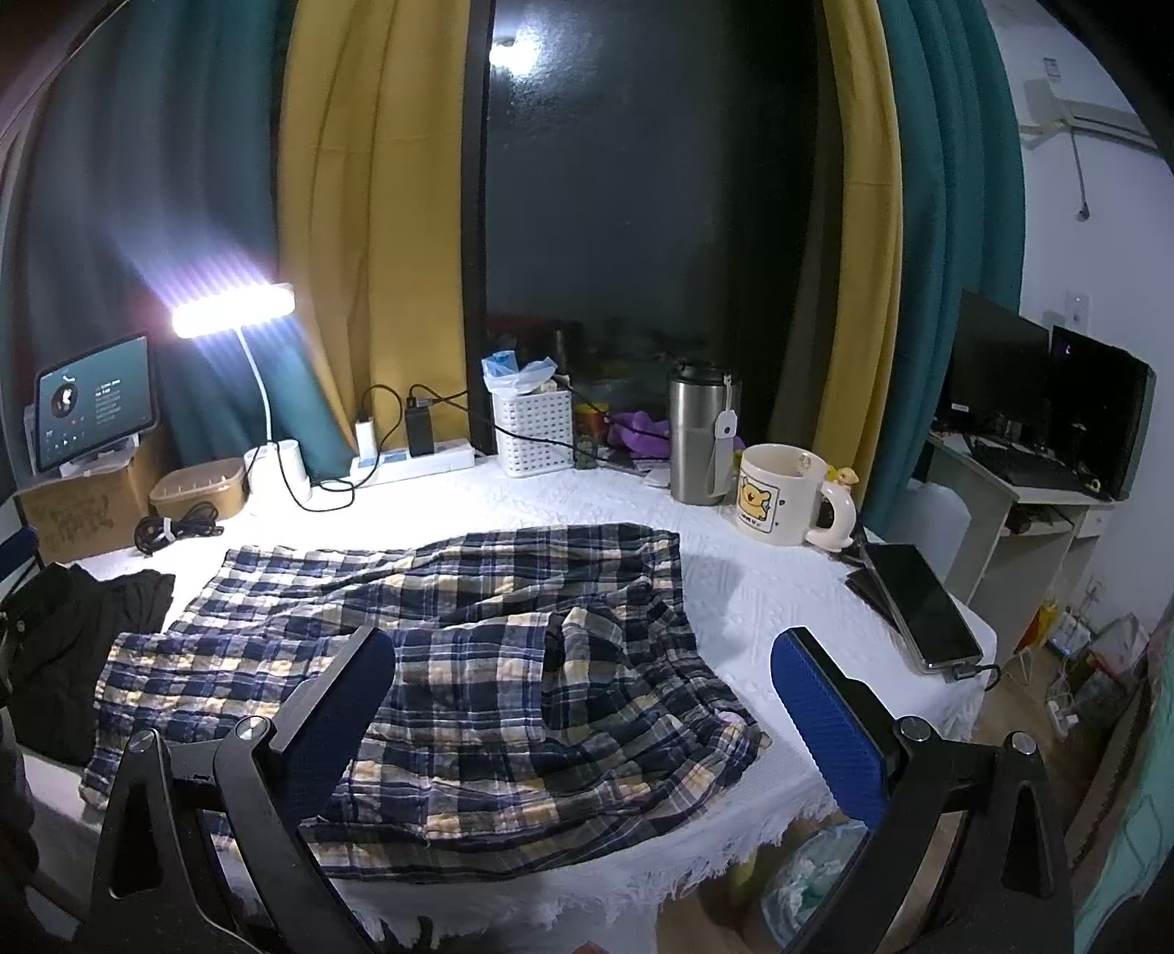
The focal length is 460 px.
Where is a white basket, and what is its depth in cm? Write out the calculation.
Position in the image: (532, 415)
Endpoints: (532, 394), (537, 473)
Size in the image = √((537 - 532)² + (473 - 394)²) = 79 px
Physical size ≈ 10.9 cm
Depth = focal length · physical size / size in the image = 460 · 10.9 / 79 = 63.5 cm
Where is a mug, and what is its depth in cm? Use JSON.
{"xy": [780, 478], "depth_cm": 41.9}
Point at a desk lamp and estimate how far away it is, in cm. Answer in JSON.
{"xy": [246, 306], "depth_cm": 36.8}
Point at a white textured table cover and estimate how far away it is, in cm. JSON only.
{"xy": [748, 591], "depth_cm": 38.7}
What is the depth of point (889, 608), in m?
0.327
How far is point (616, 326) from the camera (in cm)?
68.9
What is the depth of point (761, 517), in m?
0.444
